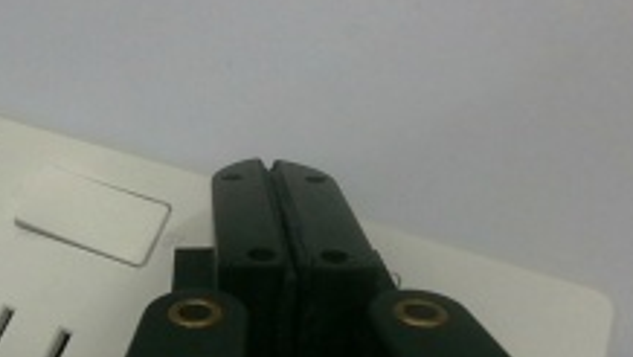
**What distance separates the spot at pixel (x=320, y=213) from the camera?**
10.2 centimetres or so.

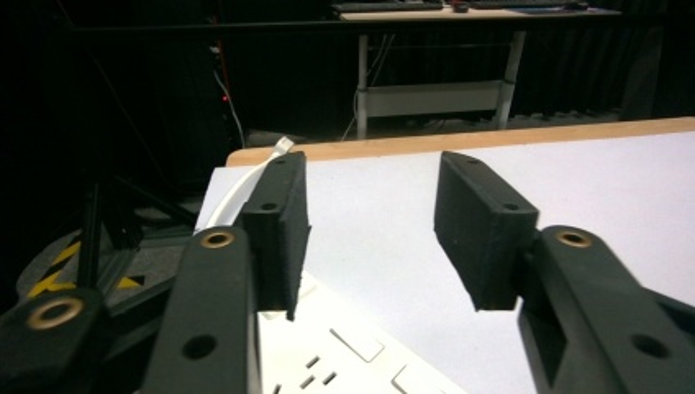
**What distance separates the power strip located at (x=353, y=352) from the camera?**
19.0 centimetres or so.

